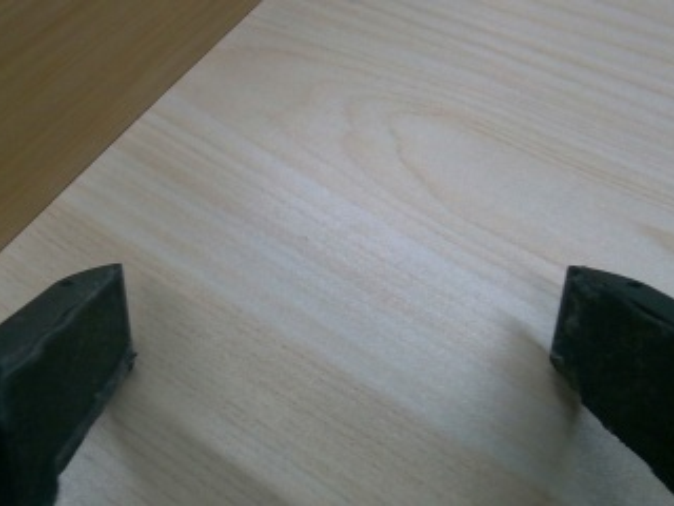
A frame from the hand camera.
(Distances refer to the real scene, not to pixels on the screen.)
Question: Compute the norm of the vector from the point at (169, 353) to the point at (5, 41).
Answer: 6.9 cm

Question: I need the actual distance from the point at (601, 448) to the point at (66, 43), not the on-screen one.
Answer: 13.7 cm

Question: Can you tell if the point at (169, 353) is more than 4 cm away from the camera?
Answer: Yep

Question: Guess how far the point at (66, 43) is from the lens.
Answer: 9.3 cm

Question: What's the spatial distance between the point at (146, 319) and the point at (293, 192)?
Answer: 4.7 cm

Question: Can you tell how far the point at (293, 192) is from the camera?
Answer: 11.6 cm

